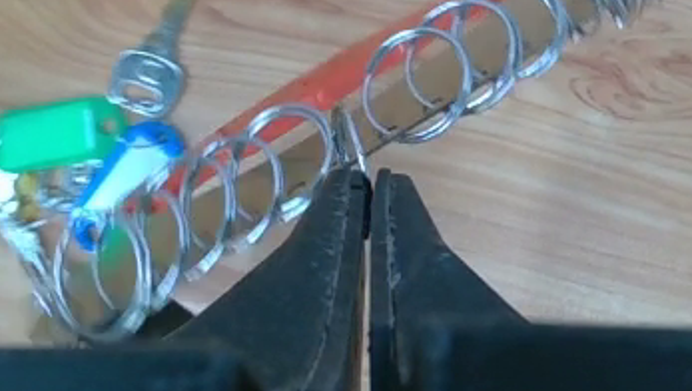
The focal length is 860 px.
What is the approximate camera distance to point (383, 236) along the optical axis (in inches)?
4.39

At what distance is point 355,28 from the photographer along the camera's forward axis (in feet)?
0.927

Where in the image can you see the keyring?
(56, 136)

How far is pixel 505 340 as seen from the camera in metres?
0.035

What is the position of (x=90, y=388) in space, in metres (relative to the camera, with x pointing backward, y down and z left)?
(-0.035, 0.007, 0.010)

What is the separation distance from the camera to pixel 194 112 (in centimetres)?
28.9

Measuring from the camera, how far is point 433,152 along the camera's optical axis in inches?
11.01

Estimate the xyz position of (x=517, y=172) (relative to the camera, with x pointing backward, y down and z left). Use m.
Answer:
(-0.277, -0.008, -0.056)

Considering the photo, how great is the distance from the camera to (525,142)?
276 millimetres

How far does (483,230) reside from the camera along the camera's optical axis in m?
0.278

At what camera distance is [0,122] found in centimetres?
29.0
